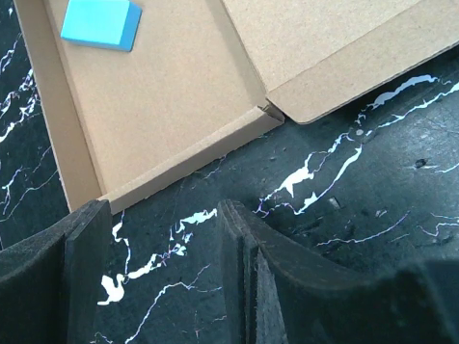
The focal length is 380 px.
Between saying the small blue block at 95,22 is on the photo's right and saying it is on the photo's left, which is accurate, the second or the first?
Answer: the second
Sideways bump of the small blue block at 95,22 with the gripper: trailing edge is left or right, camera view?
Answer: right
